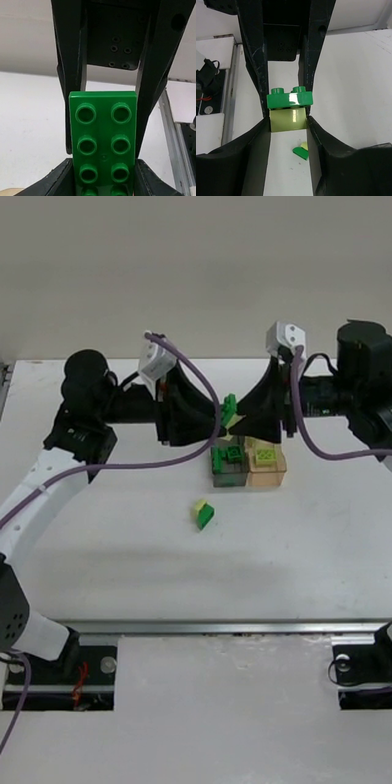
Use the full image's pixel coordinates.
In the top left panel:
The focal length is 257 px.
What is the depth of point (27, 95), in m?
0.701
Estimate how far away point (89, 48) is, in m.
0.177
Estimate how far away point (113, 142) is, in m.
0.122
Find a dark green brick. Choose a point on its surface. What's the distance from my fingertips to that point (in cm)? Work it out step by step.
Where the fingertips would meet: at (103, 164), depth: about 14.9 cm
Dark green brick: at (103, 139), depth: about 12.4 cm
Forward = object depth - fingertip depth = 12.4 - 14.9 = -2.5 cm
Right of the fingertips: about 0.1 cm
Down from the fingertips: about -1.5 cm
Total distance = sqrt(forward^2 + right^2 + down^2) = sqrt((-2.5)^2 + 0.1^2 + (-1.5)^2) = 2.9 cm
